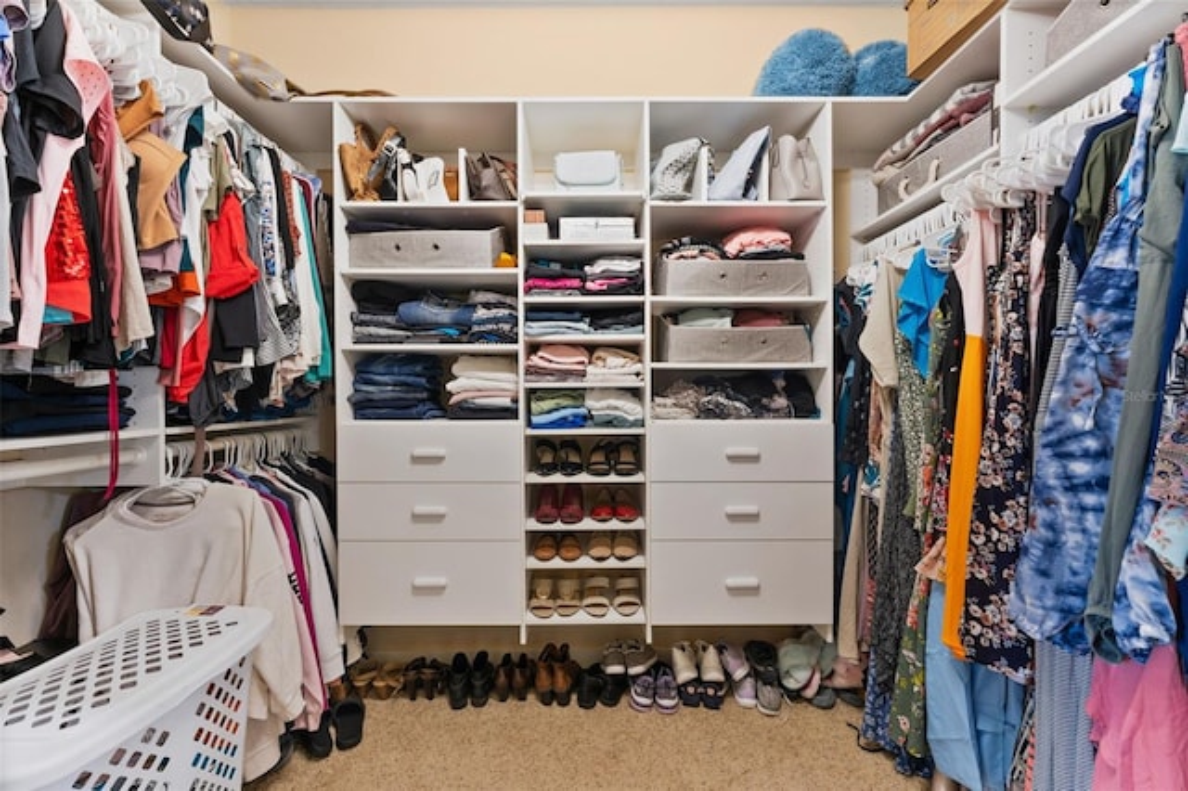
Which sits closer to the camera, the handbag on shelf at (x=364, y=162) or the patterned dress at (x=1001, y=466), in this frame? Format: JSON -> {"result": "patterned dress"}
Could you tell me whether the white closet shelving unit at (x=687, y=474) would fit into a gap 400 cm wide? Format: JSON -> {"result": true}
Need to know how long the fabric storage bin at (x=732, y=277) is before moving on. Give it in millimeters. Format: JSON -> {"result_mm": 521}
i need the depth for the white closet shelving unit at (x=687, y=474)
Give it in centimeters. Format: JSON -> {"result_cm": 225.5}
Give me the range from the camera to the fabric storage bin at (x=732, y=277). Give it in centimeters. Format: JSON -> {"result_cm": 226.3}
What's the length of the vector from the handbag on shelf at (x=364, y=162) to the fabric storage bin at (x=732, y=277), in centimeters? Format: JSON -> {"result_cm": 133.3}
